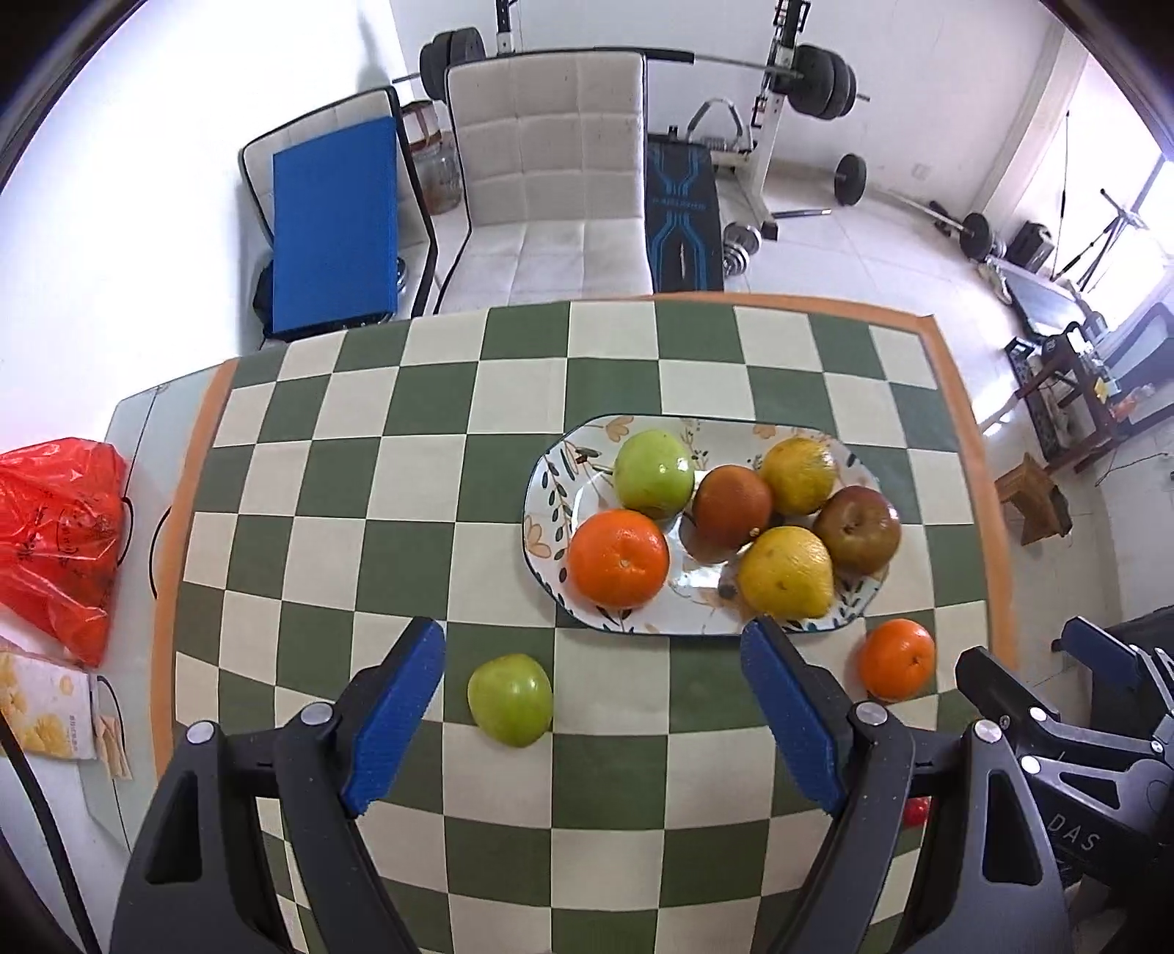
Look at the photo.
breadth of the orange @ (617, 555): 0.061 meters
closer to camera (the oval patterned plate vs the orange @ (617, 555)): The orange
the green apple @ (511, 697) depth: 0.243 meters
